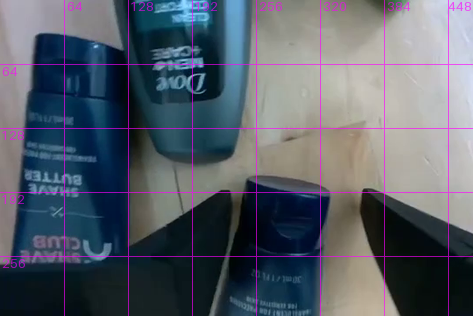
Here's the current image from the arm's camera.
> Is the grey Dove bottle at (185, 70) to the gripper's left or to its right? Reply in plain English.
Easy: left.
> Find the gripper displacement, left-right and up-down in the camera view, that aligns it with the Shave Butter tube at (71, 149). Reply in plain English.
Shift 7.7 cm to the left and 2.5 cm up.
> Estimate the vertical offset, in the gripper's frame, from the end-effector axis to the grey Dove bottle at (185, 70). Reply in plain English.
Just 5.0 cm up.
